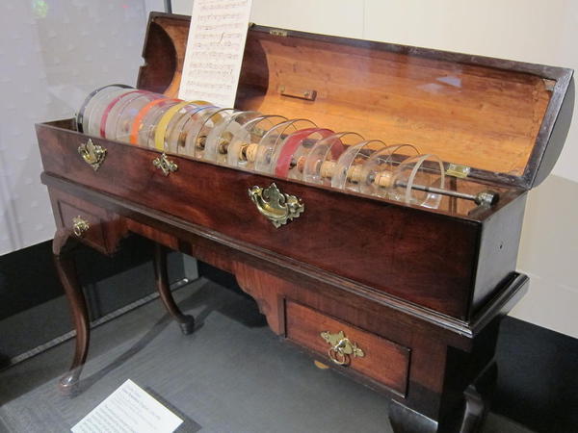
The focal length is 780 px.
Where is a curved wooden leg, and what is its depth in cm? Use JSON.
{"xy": [75, 310], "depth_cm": 232.4}
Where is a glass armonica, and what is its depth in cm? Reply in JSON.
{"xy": [268, 145], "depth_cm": 172.2}
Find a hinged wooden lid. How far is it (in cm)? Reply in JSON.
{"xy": [393, 97], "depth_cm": 183.2}
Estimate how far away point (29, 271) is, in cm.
256.2
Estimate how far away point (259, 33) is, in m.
2.044
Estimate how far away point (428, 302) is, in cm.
140.4
